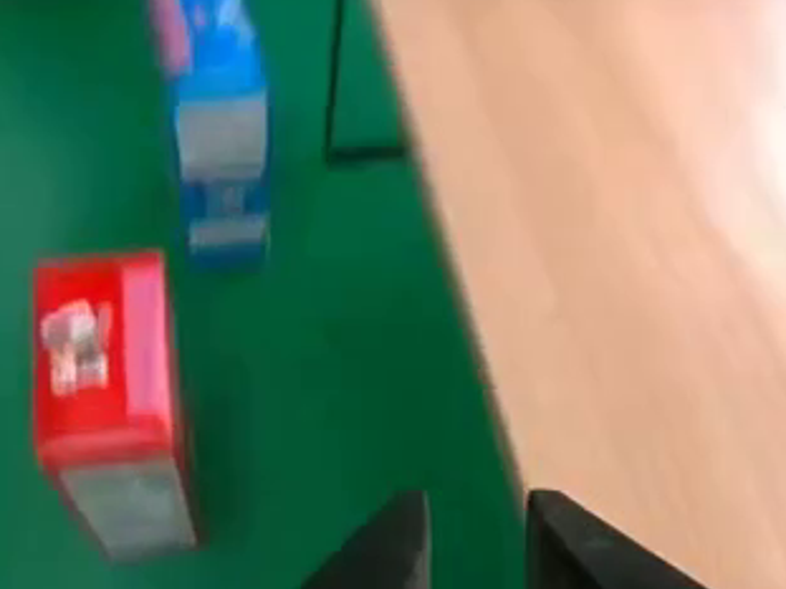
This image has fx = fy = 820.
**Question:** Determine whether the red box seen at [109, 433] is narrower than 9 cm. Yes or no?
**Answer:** yes

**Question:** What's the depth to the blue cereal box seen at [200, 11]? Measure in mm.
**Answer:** 333

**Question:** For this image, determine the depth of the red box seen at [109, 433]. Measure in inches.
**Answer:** 10.1

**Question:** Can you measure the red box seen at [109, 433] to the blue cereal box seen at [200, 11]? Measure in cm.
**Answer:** 18.6

